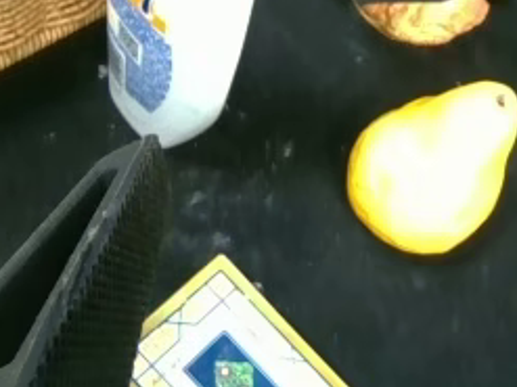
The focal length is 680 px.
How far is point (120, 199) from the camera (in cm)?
9.5
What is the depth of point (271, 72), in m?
0.333
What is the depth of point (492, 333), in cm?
31.9
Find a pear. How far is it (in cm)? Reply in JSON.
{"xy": [430, 170], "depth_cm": 28.1}
